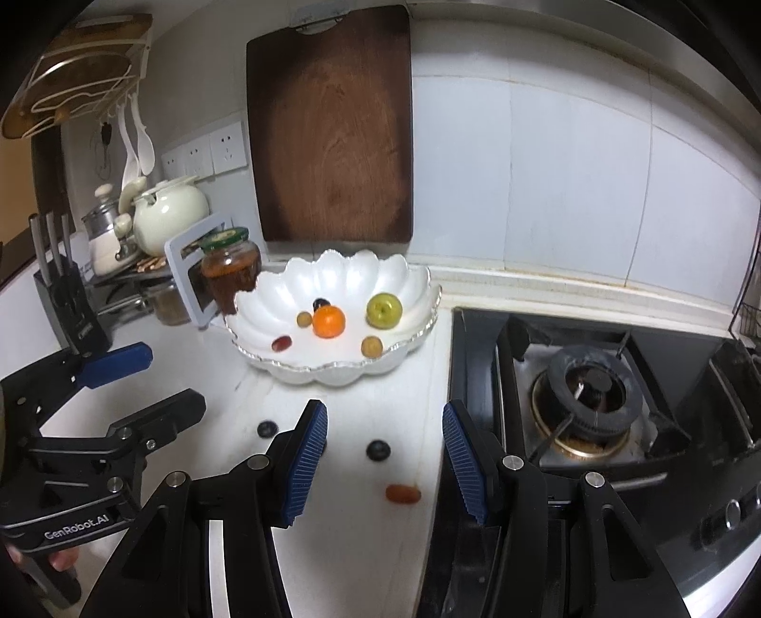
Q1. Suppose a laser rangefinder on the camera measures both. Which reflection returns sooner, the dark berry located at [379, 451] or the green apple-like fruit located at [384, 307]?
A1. The dark berry.

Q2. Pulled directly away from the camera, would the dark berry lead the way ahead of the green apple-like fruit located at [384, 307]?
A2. No.

